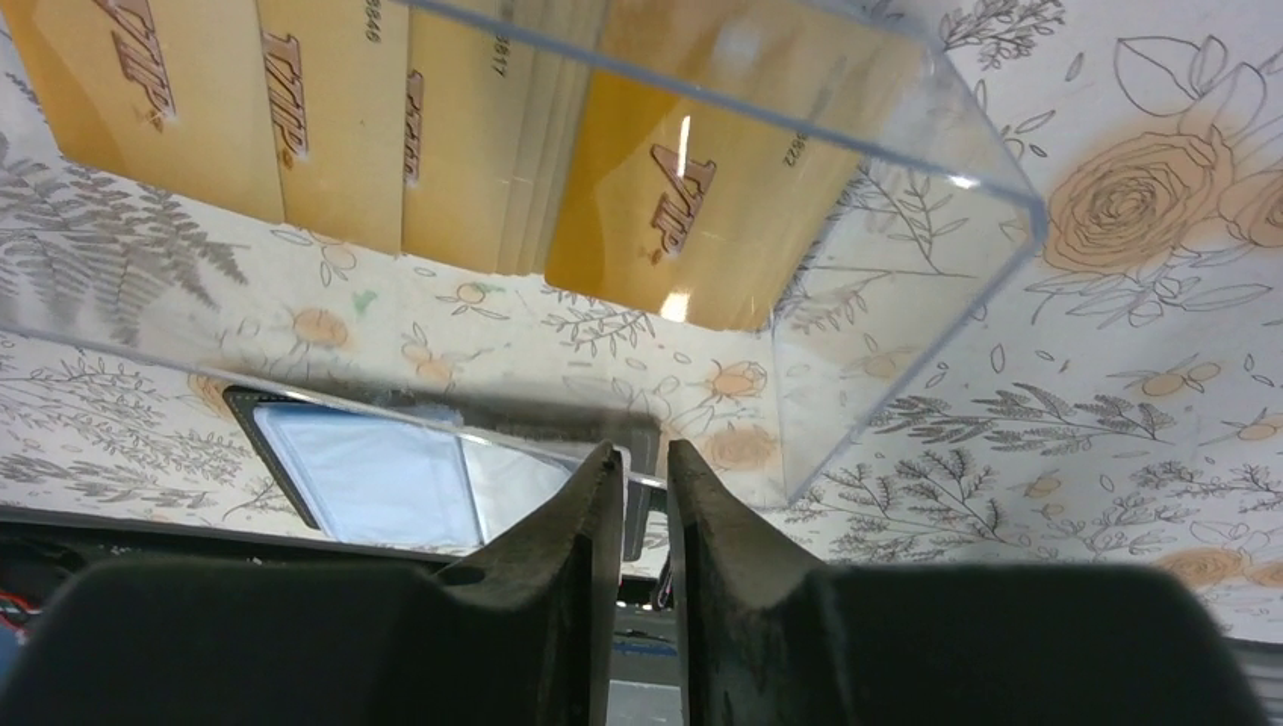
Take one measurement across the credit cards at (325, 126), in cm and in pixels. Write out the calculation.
Actual size ≈ 3.1 cm
Edges: (273, 126), (403, 126)
Apparent size = 403 - 273 = 130 px
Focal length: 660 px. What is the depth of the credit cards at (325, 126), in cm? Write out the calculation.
Distance from the camera = focal length × actual size / apparent size = 660 × 3.1 / 130 = 15.7 cm
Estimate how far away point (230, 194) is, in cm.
16.6
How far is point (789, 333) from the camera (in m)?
0.204
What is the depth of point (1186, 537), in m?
0.272
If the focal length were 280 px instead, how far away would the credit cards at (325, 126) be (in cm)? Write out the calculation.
Distance from the camera = focal length × actual size / apparent size = 280 × 3.1 / 130 = 6.7 cm
